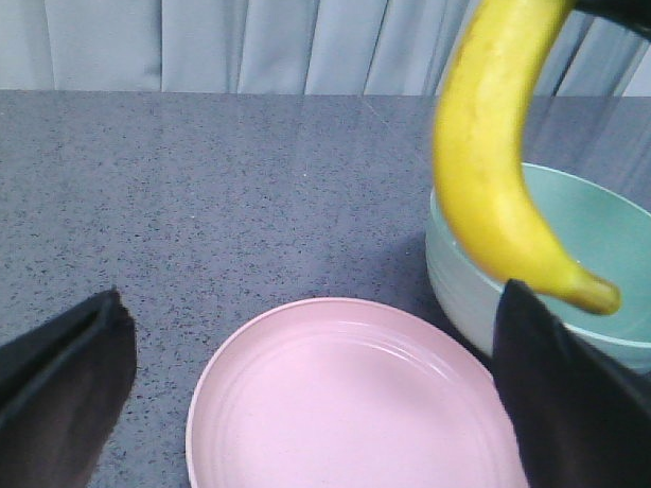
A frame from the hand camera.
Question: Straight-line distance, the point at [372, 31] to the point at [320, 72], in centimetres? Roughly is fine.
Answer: Around 9 centimetres.

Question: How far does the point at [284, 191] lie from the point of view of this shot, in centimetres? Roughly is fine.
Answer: 52 centimetres, roughly.

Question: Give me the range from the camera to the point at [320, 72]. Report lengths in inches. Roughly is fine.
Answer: Roughly 28 inches.

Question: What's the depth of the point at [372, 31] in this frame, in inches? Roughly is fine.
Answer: Roughly 27 inches from the viewpoint.

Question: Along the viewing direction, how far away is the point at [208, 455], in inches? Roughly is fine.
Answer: Its depth is about 11 inches.

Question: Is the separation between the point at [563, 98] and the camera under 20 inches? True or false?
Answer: False

